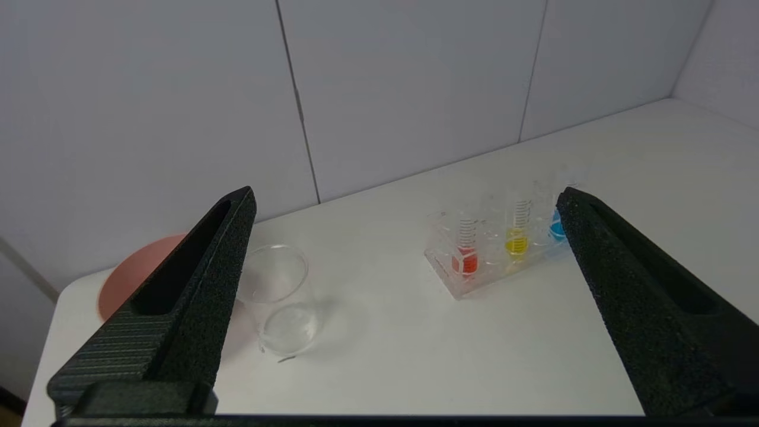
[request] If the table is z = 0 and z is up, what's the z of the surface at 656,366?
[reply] 33.3cm
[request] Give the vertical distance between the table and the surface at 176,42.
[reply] 28.5cm
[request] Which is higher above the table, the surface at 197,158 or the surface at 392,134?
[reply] The surface at 197,158
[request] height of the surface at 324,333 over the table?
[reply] 0.0cm
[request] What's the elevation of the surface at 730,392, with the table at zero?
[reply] 34.5cm
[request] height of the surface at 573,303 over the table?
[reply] 0.0cm
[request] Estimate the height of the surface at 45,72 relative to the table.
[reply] 28.2cm
